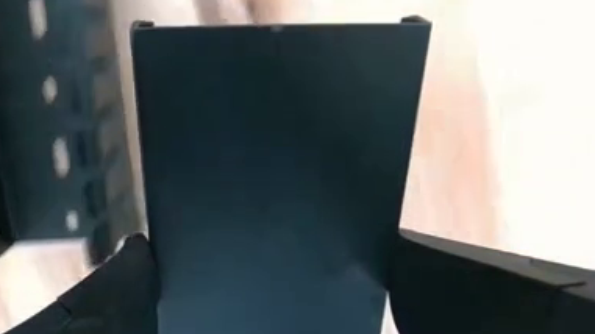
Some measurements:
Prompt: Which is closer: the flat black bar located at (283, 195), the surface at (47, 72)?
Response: Going with the flat black bar located at (283, 195).

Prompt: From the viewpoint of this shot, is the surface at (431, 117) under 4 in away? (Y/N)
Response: N

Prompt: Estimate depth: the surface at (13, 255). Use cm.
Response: Estimated at 18.3 cm.

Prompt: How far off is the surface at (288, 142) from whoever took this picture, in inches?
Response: 3.7 in or so.

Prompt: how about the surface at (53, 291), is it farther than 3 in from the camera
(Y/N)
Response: Y

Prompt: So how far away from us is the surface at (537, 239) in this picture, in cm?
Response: The camera is 20.3 cm from the surface at (537, 239).

